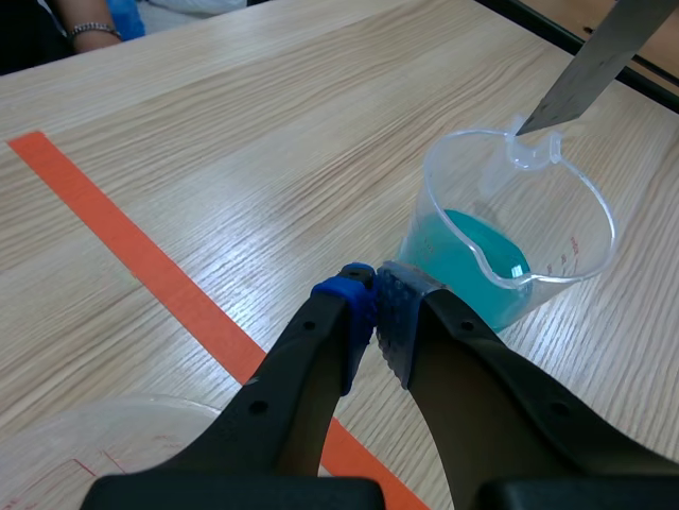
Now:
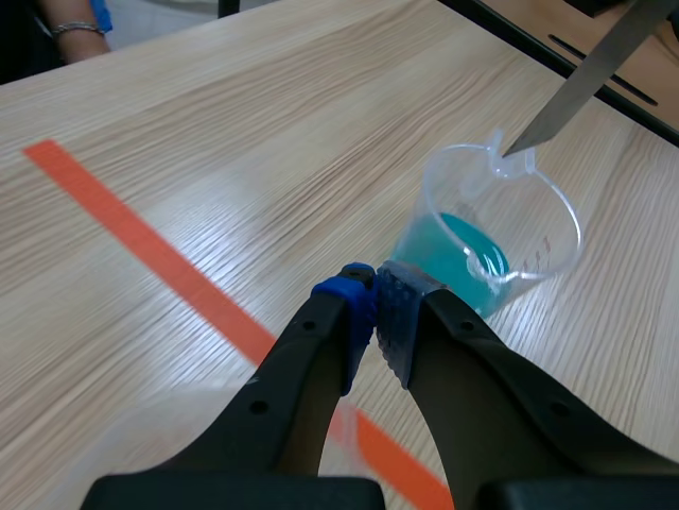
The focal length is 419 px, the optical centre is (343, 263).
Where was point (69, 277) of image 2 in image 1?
[40, 274]
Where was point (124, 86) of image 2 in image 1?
[122, 78]
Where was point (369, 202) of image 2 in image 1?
[376, 199]
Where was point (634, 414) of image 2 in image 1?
out of view
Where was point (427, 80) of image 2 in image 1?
[447, 73]
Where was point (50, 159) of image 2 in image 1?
[36, 151]
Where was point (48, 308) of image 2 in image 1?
[12, 306]
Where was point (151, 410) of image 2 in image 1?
[112, 423]
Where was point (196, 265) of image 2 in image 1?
[179, 263]
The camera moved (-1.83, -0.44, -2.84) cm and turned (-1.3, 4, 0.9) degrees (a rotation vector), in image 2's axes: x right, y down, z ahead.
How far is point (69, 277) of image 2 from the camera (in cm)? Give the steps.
Same point in image 1: (40, 274)
Lens distortion: small
Without the rotation = (40, 274) rotated by (1.3, -4, -0.9) degrees = (-7, 270)
Shift in x = -7 - 69 = -76 px
Pixels from centre = -7 - 343 = -350 px
Depth = (focal length * move right - pixels from centre * move ahead) / shift = (419 * (-1.83) - (-350) * (-2.84)) / (-76) = (-766.77 - 994) / (-76) = -1760.77 / (-76) = 23.2 cm
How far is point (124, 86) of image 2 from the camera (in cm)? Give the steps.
Same point in image 1: (122, 78)
Lens distortion: small
Without the rotation = (122, 78) rotated by (1.3, -4, -0.9) degrees = (77, 62)
Shift in x = 77 - 124 = -47 px
Pixels from centre = 77 - 343 = -266 px
Depth = (focal length * move right - pixels from centre * move ahead) / shift = (419 * (-1.83) - (-266) * (-2.84)) / (-47) = (-766.77 - 755.44) / (-47) = -1522.21 / (-47) = 32.4 cm
